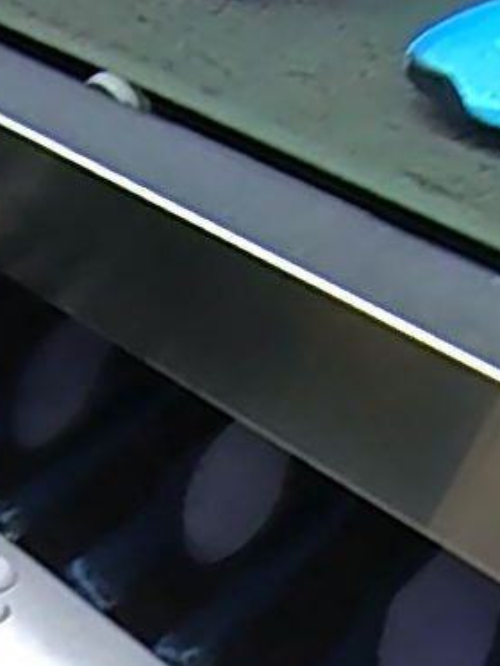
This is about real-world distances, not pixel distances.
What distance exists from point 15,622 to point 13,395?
0.259 m

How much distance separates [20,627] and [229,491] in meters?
0.197

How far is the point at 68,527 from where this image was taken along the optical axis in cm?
86.6

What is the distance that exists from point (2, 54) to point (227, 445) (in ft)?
1.464

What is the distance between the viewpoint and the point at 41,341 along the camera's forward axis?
979 millimetres

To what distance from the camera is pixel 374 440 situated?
2.501ft

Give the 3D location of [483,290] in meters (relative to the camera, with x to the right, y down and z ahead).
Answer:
(0.076, -0.014, 0.358)

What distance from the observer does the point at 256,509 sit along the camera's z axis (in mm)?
839

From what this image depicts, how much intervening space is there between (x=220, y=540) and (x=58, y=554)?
13.4 cm

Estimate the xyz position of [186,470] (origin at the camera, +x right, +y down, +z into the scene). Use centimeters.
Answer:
(-5.2, 11.2, 86.6)

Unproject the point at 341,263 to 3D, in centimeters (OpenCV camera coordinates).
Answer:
(3.1, -2.4, 37.1)

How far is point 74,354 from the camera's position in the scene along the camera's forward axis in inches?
37.56

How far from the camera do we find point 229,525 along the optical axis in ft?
2.753

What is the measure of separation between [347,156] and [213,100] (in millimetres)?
66

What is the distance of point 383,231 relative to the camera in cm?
38.8

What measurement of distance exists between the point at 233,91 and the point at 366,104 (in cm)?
5.6

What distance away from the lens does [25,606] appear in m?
0.755

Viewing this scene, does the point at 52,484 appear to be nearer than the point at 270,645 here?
No

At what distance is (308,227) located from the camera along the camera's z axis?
0.386m
